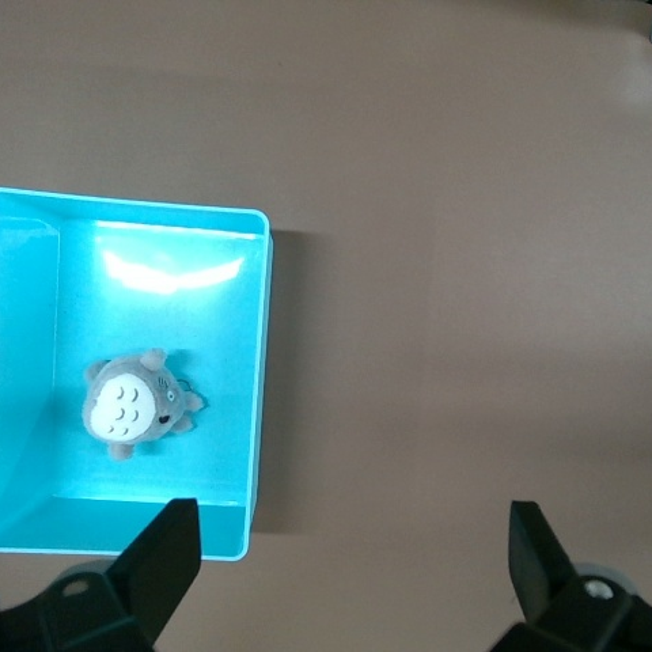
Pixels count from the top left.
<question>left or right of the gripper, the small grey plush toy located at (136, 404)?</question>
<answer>Left, that's it.</answer>
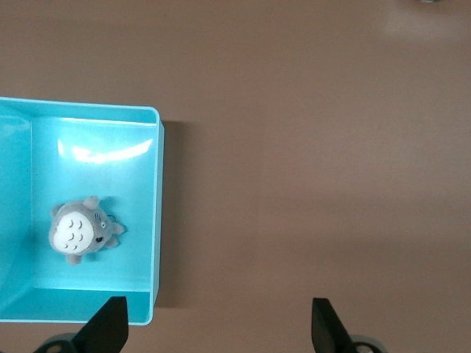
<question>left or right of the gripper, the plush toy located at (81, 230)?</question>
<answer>Left, that's it.</answer>
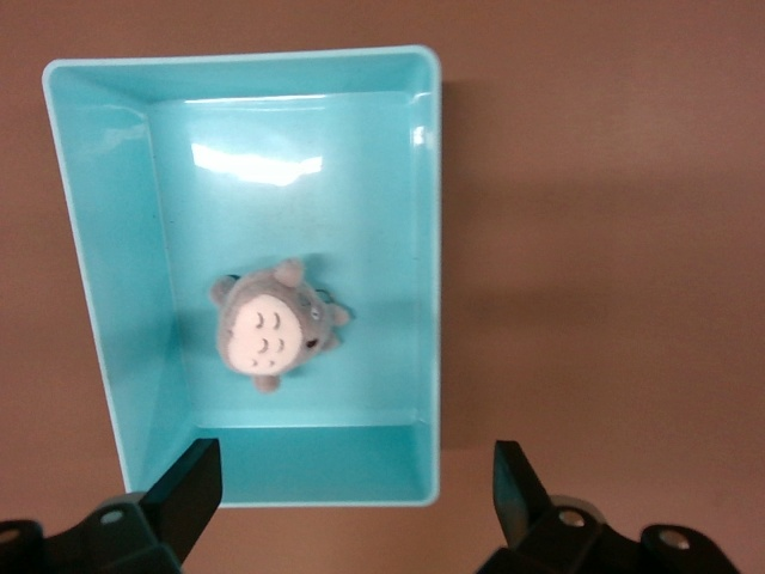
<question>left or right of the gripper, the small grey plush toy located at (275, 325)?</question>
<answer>Left, that's it.</answer>
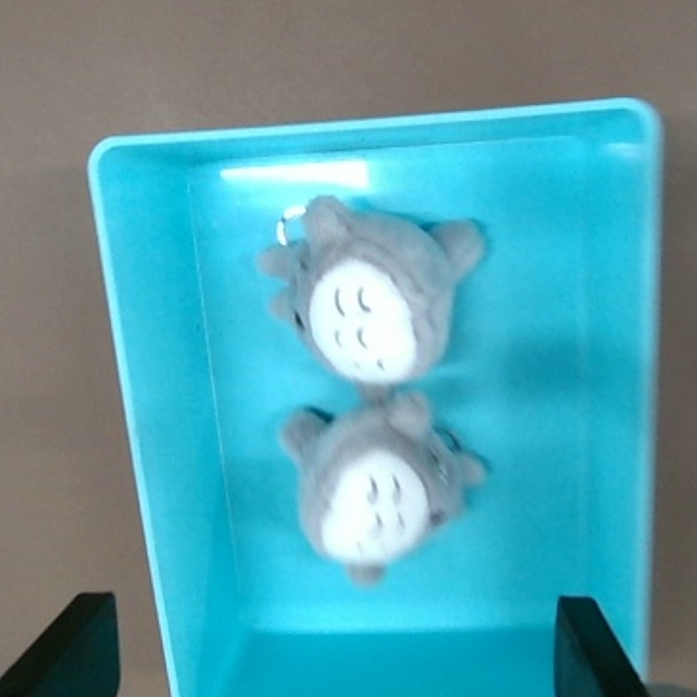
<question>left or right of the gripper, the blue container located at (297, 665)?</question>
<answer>Left, that's it.</answer>
